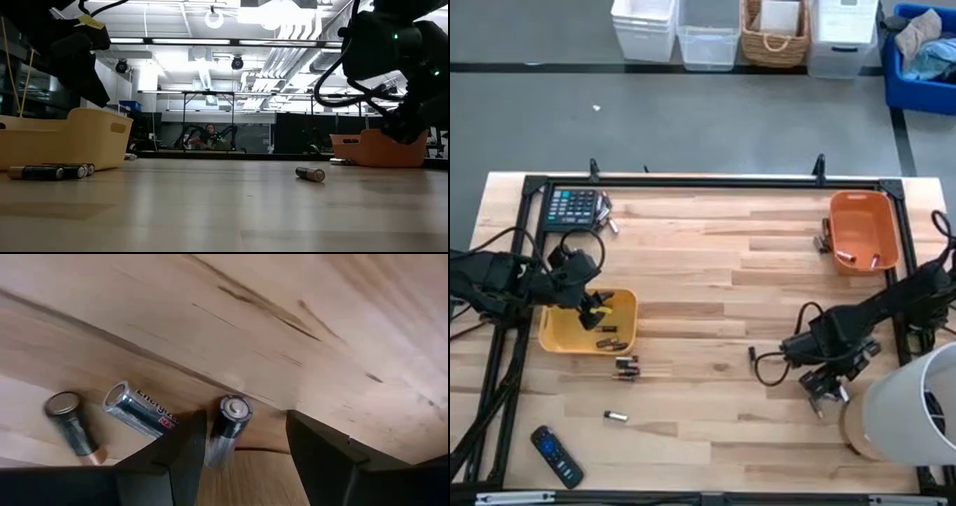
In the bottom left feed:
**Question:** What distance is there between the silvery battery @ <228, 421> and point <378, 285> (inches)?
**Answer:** 2.8

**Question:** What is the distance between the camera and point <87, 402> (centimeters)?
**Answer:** 10.4

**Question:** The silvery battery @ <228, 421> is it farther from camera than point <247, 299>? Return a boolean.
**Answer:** True

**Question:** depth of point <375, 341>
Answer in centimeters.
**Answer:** 8.2

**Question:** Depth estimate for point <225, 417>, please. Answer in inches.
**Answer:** 3.8

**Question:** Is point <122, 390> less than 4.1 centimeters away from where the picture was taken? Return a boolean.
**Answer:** False

